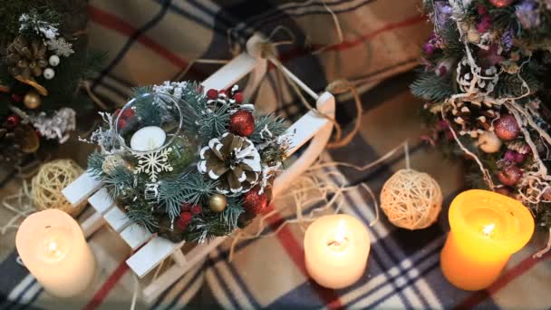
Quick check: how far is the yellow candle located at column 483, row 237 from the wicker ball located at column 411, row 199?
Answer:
about 104 mm
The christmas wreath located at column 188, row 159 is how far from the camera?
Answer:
about 956 mm
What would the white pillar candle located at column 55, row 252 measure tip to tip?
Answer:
about 91 mm
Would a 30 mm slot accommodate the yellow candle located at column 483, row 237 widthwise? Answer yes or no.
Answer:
no
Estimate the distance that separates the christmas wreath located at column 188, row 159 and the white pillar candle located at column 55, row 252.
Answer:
about 164 mm
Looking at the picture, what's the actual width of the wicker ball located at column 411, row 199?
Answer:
about 62 mm
